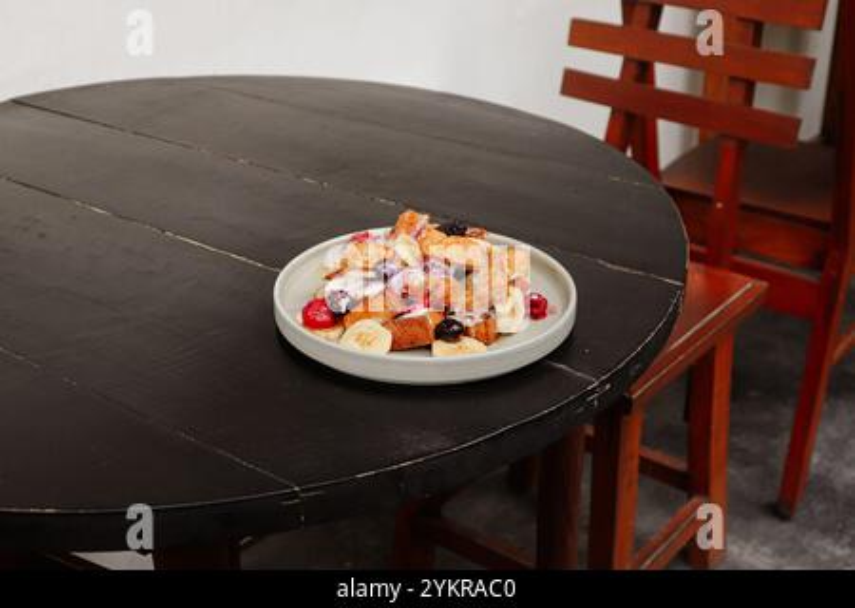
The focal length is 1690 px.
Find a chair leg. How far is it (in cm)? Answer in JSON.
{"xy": [709, 439], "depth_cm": 236.0}
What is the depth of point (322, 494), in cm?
141.9
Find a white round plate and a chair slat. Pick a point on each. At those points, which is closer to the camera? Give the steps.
White round plate: at (422, 361), depth ≈ 150.2 cm
Chair slat: at (690, 56), depth ≈ 247.5 cm
Comparison: 150.2 < 247.5
Closer: white round plate
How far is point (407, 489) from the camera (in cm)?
144.8
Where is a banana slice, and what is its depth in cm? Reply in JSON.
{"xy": [367, 337], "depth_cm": 153.3}
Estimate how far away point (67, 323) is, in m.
1.597
